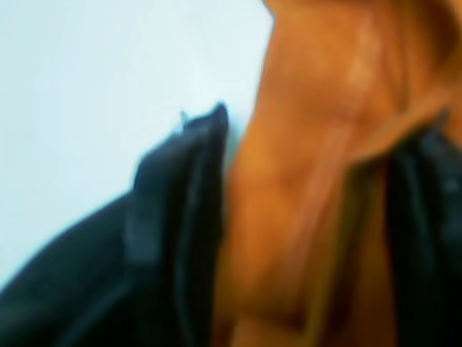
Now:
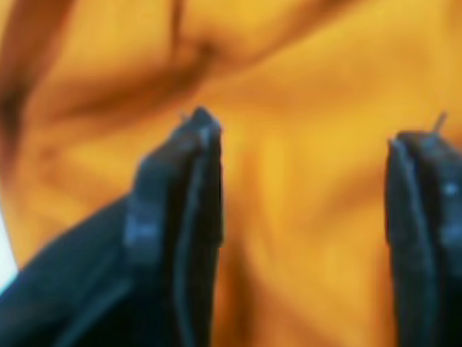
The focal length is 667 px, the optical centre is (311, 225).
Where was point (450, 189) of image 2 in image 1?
on the gripper
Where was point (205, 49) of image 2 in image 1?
out of view
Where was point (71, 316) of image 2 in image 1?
on the gripper
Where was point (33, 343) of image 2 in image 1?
on the gripper
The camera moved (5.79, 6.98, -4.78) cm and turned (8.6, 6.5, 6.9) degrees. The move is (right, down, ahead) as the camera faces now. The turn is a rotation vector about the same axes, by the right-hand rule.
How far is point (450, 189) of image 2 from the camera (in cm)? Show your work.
Match in image 1: it moves with the camera, so can't triangulate
Depth ~ 8.3 cm
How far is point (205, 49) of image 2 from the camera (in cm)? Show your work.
Match in image 1: out of view, so can't triangulate
Depth ~ 18.1 cm
